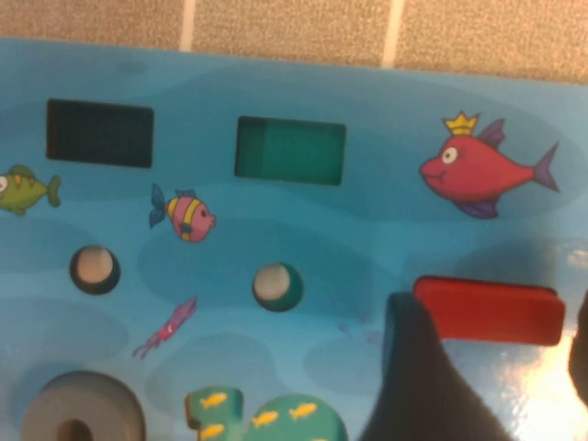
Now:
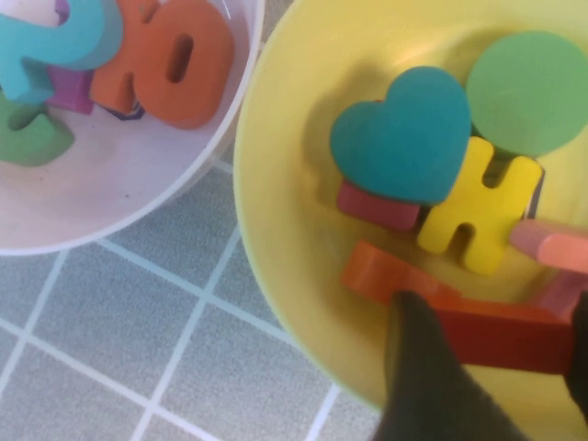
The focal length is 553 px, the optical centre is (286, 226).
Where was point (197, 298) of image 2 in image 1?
out of view
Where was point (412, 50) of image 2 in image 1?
out of view
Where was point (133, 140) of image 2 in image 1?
out of view
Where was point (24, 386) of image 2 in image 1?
out of view
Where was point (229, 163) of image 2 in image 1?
out of view
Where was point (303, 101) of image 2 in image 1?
out of view
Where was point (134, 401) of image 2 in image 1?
out of view
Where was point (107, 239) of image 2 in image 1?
out of view
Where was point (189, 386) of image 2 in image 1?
out of view
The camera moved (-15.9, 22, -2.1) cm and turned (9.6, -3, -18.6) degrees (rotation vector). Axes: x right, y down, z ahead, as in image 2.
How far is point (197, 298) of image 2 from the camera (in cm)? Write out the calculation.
Match in image 1: out of view, so can't triangulate
Estimated depth ~ 17.6 cm
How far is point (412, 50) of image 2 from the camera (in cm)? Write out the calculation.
Match in image 1: out of view, so can't triangulate
Estimated depth ~ 16.3 cm
